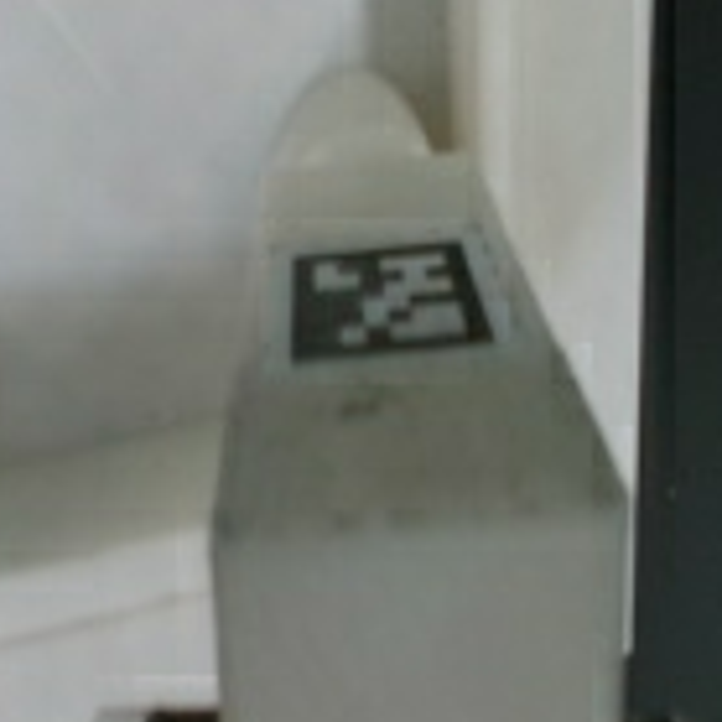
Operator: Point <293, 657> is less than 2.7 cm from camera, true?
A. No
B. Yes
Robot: A
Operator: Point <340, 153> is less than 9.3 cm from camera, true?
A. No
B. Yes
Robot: A
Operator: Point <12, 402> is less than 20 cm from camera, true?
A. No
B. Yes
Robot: B
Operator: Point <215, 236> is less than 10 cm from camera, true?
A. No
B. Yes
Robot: A
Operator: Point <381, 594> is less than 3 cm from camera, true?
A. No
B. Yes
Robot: A
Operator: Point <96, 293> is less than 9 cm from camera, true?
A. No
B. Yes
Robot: A
